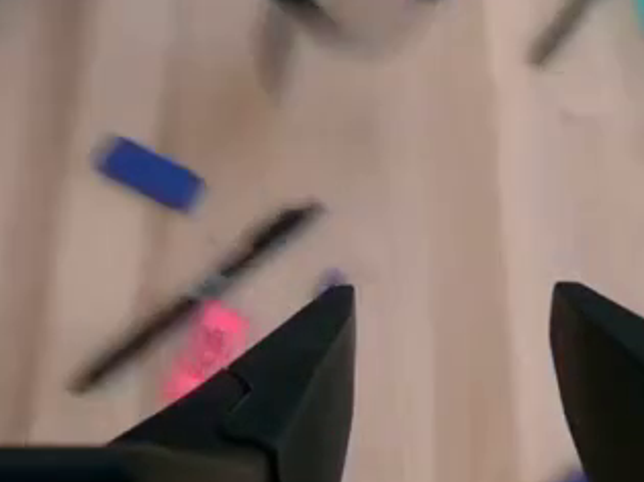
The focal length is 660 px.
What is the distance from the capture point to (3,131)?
0.330 metres

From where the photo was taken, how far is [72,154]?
335mm

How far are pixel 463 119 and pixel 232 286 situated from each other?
0.560ft

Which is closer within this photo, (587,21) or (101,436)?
(101,436)

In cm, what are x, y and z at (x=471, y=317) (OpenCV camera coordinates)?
(8.2, 4.2, 36.1)

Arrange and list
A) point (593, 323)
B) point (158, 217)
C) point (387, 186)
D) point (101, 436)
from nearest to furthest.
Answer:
point (593, 323) → point (101, 436) → point (158, 217) → point (387, 186)

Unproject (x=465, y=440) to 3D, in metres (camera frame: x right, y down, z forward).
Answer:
(0.074, 0.102, 0.342)

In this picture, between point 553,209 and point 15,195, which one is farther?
point 553,209

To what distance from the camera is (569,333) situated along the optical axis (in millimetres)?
94

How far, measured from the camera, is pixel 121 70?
0.351 metres

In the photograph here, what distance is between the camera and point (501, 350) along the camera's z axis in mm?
360

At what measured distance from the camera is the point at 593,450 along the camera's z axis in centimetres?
8.8

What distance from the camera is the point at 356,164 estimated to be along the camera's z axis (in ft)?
1.210

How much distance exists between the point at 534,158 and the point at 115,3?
25.7 centimetres

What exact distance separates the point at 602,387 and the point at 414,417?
0.265m

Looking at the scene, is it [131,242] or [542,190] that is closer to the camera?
[131,242]

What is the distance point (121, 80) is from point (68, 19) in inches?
1.70

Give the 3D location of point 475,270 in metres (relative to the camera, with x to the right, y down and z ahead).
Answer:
(0.087, 0.016, 0.368)

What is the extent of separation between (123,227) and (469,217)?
0.609 feet

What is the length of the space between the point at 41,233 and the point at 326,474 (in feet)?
0.893

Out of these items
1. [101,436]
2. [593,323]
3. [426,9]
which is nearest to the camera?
[593,323]

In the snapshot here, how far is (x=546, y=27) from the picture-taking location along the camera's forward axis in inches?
16.87

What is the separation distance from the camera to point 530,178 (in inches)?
15.48
